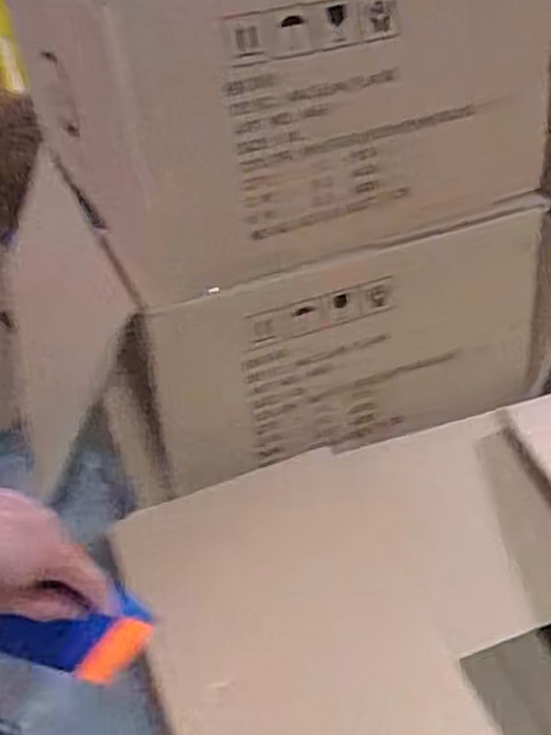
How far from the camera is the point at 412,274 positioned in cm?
86.5

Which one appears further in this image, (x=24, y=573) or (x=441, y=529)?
(x=441, y=529)

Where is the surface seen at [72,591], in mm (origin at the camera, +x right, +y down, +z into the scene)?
(-135, 150, 563)

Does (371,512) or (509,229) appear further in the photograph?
(509,229)

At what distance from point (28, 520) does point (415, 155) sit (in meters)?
0.51

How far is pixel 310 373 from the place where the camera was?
2.895 feet

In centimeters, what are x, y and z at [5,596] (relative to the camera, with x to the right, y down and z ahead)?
(-17.0, 14.5, 53.5)

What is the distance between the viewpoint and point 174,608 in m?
0.77

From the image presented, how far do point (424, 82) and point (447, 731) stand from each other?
23.80 inches

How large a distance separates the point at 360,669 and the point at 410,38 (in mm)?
592

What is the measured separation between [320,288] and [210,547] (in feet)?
0.91

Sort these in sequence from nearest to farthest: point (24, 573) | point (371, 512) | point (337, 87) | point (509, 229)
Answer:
point (24, 573)
point (337, 87)
point (371, 512)
point (509, 229)

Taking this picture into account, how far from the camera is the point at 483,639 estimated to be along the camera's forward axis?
753 mm

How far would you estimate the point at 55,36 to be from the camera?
0.88 meters

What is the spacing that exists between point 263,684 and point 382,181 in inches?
19.50

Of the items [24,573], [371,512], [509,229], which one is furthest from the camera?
[509,229]

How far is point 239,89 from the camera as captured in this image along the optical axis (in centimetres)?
69.9

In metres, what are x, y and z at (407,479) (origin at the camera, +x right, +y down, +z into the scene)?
(0.137, 0.115, 0.827)

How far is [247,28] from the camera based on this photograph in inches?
26.05

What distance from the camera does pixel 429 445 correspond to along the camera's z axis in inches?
33.70

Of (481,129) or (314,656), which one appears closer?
(314,656)

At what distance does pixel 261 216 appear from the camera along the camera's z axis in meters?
0.77

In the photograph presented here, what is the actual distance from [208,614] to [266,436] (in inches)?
8.78
